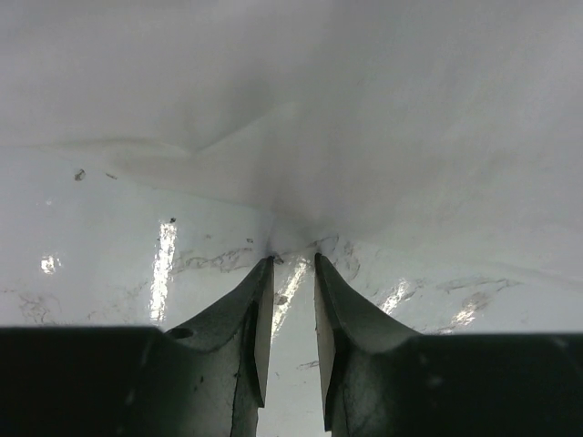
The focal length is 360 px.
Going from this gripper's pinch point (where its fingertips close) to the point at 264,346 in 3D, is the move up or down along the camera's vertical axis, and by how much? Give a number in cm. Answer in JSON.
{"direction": "down", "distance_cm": 2.6}

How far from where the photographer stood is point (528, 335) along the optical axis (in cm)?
3.3

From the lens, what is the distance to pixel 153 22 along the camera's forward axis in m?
0.098

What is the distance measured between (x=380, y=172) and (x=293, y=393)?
15.1 cm

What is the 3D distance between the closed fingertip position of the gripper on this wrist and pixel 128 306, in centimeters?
8.2

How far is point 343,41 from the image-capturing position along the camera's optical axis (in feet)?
0.332

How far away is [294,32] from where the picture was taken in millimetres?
100

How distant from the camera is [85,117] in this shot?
4.50 inches

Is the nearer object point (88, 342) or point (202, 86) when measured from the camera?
point (88, 342)

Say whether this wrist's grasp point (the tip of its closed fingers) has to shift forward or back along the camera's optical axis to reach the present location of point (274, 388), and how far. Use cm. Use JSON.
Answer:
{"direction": "forward", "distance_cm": 5.9}

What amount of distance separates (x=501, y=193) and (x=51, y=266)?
184mm

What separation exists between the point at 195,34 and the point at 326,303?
8.6cm

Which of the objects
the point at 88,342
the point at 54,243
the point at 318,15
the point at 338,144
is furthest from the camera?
the point at 54,243

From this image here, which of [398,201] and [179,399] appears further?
[398,201]

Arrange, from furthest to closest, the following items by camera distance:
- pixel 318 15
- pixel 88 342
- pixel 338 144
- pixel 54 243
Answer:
pixel 54 243 > pixel 338 144 > pixel 318 15 > pixel 88 342

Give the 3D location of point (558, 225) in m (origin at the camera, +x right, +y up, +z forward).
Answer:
(0.101, -0.002, 0.136)

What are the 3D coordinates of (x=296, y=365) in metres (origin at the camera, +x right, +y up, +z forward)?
(0.000, -0.079, 0.194)

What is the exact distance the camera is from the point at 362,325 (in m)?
0.079

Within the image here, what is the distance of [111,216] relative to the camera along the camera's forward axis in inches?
5.38

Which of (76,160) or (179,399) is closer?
(179,399)

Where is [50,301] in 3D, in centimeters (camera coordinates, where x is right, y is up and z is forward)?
(-11.5, -3.8, 16.5)

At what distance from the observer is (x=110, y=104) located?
11.2 centimetres

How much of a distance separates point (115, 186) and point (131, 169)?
0.40 inches

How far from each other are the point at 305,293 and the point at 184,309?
58mm

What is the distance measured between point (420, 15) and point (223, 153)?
0.072 m

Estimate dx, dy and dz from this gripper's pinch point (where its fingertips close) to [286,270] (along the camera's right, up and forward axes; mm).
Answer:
(-3, -3, 4)

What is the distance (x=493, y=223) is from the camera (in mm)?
136
